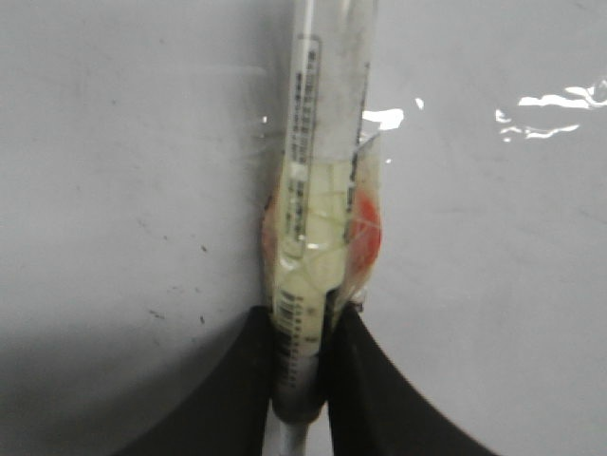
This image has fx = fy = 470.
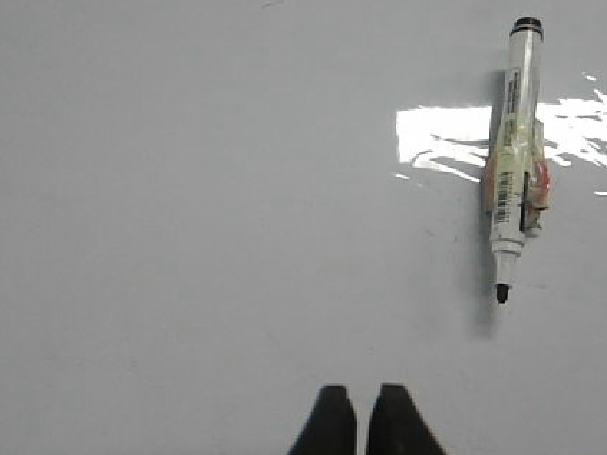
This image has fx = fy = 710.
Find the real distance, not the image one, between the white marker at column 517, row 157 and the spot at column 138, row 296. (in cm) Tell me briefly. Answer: Roughly 17.6 centimetres in a straight line.
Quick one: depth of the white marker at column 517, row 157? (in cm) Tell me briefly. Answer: Close to 30.0 centimetres.
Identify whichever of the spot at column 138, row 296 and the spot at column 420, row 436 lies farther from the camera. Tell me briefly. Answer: I think the spot at column 138, row 296.
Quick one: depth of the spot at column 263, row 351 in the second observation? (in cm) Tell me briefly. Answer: It's roughly 30.6 centimetres from the lens.
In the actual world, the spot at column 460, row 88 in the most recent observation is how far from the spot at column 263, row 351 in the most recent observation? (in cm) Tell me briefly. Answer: Straight line: 15.9 centimetres.
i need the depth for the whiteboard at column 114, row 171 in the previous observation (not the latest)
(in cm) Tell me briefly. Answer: Looks like 11.0 centimetres.
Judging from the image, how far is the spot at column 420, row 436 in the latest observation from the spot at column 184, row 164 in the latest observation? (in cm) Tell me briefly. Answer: About 26.2 centimetres, straight-line.
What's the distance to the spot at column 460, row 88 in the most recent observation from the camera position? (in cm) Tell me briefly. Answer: I'd say 34.3 centimetres.
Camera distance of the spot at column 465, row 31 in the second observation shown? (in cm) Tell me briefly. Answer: Close to 35.4 centimetres.
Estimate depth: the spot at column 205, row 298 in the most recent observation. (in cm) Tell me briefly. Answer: Looks like 31.6 centimetres.
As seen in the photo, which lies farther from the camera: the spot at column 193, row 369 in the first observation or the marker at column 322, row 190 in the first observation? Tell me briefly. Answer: The spot at column 193, row 369 in the first observation.
